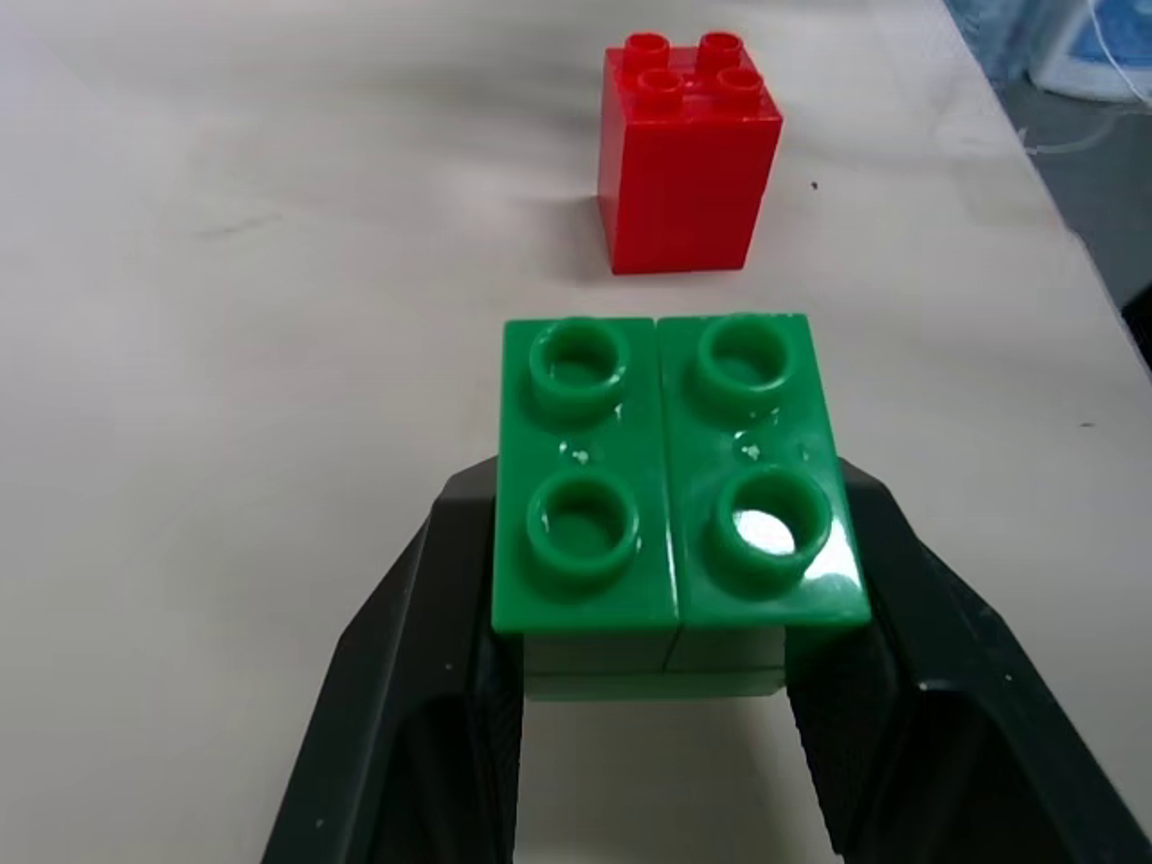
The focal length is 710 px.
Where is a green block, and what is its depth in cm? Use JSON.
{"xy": [585, 584], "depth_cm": 6.3}
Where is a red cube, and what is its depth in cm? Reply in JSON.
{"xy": [690, 117], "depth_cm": 13.3}
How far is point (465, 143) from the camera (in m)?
0.18
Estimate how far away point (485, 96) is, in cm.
18.9
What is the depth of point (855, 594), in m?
0.06
